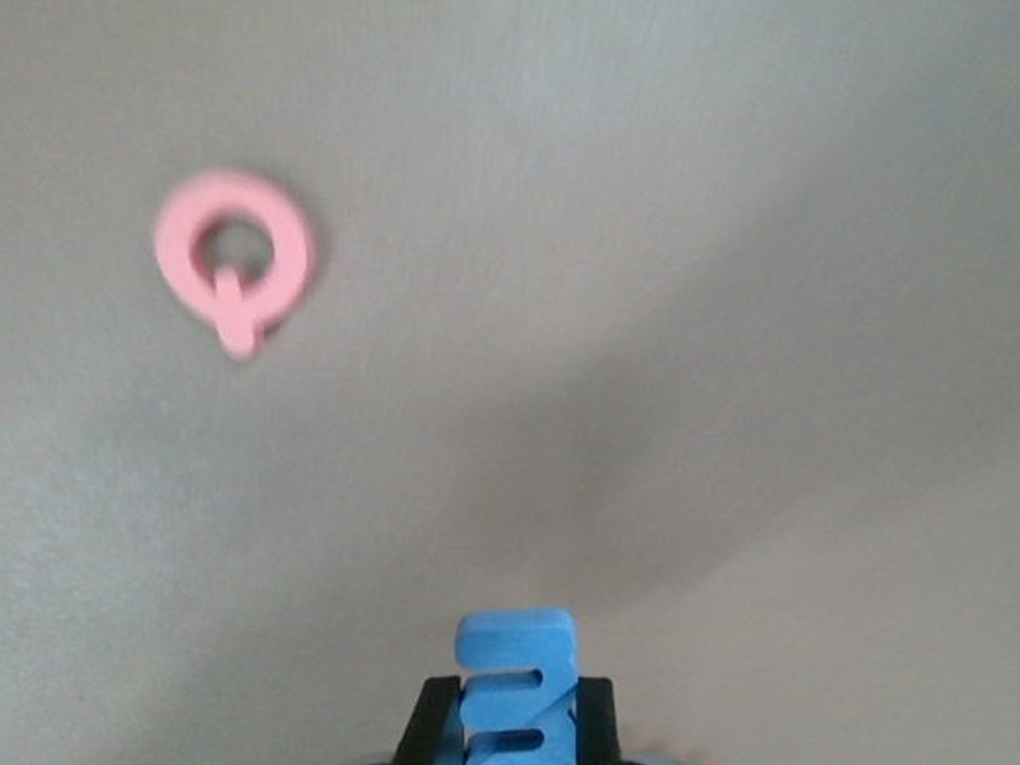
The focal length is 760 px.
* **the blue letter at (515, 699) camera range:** 5.9 inches
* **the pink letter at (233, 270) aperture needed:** 1.3 inches
